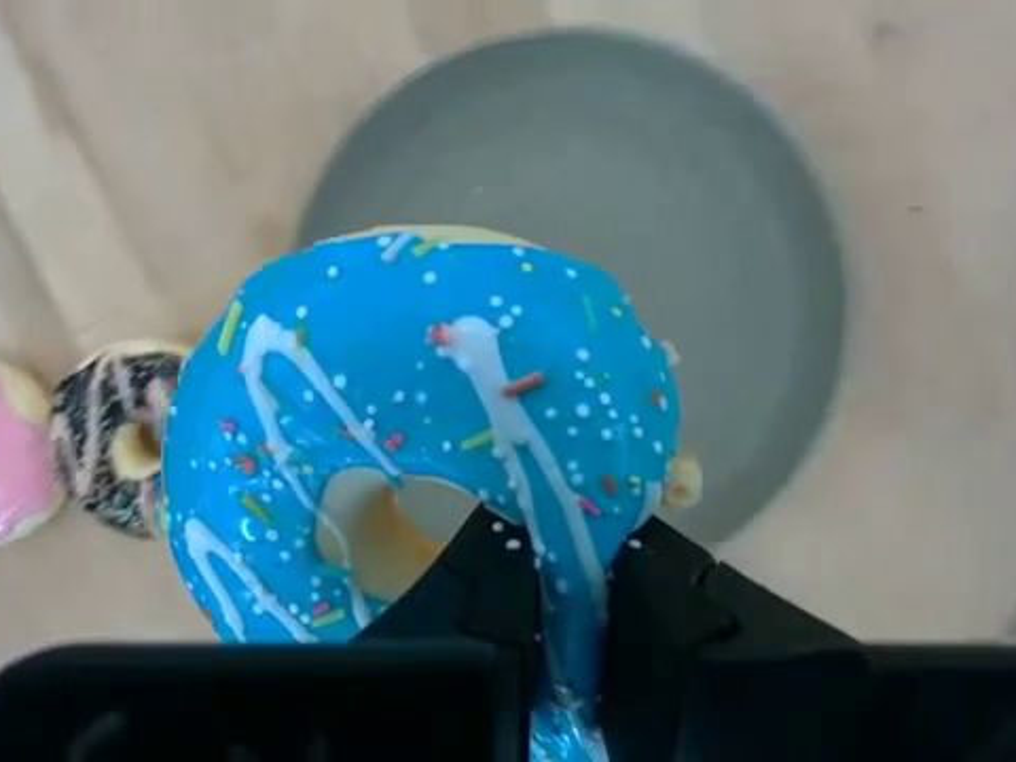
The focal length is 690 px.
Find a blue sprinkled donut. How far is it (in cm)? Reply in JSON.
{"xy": [437, 352], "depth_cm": 8.1}
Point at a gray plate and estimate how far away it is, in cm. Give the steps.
Position in the image: (570, 138)
Endpoints: (409, 82), (830, 396)
Apparent size = √((830 − 409)² + (396 − 82)²) = 525 px
Real size ≈ 19.2 cm
Depth = focal length × real size ÷ apparent size = 690 × 19.2 ÷ 525 = 25.2 cm
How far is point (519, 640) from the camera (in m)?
0.060
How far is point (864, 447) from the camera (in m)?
0.258
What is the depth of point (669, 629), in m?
0.062
